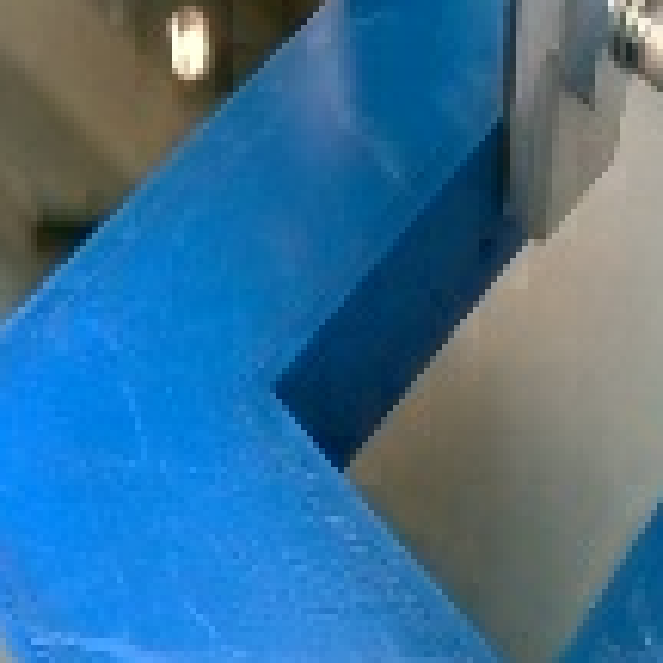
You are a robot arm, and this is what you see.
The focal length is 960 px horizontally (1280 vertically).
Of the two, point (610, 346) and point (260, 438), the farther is point (610, 346).
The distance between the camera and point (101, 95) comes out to 22.4 cm.
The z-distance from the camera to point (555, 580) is 17.4 cm.
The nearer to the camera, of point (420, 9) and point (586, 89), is point (586, 89).
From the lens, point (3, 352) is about 12.0 cm away.
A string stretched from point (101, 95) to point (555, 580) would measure 13.0 cm.
